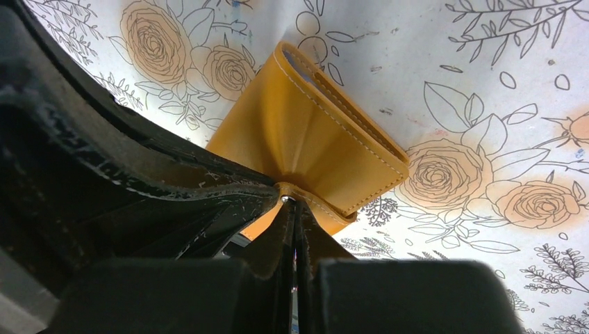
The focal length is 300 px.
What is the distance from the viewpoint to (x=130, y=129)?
0.265 feet

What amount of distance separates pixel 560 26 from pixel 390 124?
0.198 feet

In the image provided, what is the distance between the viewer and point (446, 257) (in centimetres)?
16.1

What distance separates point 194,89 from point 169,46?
0.02 metres

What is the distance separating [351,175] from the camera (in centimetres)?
13.0

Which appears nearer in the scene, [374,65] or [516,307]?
[374,65]

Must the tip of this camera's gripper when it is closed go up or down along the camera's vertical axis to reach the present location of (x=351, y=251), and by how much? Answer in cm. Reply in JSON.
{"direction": "down", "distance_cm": 3.2}

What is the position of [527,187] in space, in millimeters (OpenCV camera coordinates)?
(95, 7, 123)

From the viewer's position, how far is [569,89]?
3.89 inches

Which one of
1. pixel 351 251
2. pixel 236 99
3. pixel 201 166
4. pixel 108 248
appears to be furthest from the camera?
pixel 351 251

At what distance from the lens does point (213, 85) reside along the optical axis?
0.484 feet

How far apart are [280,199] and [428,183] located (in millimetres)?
70

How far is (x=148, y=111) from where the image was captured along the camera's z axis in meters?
0.17

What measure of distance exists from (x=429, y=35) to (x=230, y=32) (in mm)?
79

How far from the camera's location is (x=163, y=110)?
169 millimetres

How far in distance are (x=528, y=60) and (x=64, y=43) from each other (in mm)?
220

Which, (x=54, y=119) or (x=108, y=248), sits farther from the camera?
(x=108, y=248)

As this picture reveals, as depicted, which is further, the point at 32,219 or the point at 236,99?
the point at 236,99

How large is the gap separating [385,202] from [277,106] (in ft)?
0.24

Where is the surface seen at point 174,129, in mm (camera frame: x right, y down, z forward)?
(-72, -24, 175)

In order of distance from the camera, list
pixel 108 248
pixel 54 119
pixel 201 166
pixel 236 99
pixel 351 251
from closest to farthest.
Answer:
pixel 54 119, pixel 108 248, pixel 201 166, pixel 236 99, pixel 351 251

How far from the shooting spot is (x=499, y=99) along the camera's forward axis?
0.353 ft

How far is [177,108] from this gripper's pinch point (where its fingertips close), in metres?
0.09

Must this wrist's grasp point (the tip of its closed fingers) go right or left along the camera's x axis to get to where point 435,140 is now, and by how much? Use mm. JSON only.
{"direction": "right", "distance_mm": 58}

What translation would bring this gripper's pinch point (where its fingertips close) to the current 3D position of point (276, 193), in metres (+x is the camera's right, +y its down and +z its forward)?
(-0.009, -0.008, -0.008)

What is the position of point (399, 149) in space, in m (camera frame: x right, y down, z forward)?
(0.044, -0.009, 0.131)

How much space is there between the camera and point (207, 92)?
15.2 centimetres
